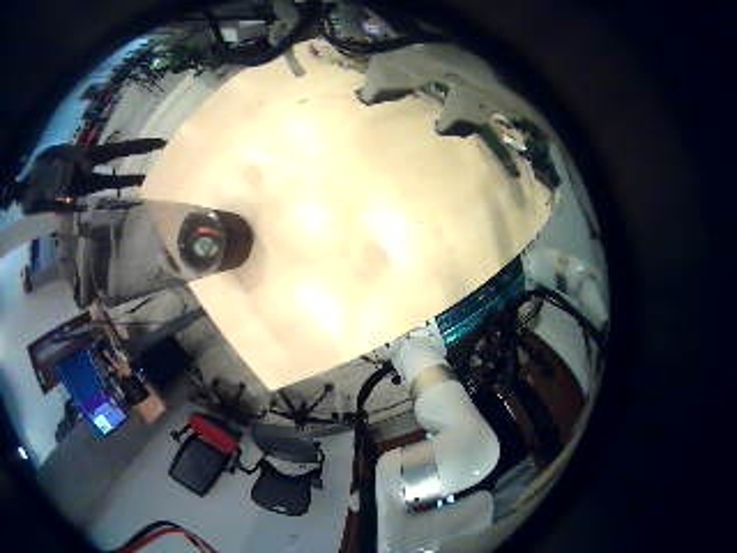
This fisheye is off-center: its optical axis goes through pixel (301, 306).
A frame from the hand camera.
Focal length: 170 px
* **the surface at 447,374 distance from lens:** 9 inches
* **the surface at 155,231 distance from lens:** 5 inches
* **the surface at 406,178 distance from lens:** 9 inches
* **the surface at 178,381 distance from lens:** 70 inches
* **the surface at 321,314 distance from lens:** 14 inches
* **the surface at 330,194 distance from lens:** 10 inches
